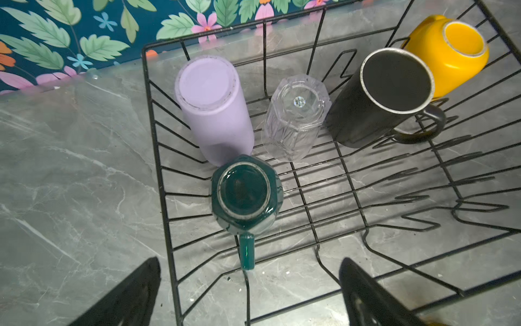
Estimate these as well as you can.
If the two objects switched spots, which would shift left in the camera's view, the yellow mug at (447, 43) or the lilac tumbler at (209, 90)? the yellow mug
Suppose the lilac tumbler at (209, 90) is to be moved into the yellow mug at (447, 43)'s column of the photo. Is the needed shift toward the right? yes
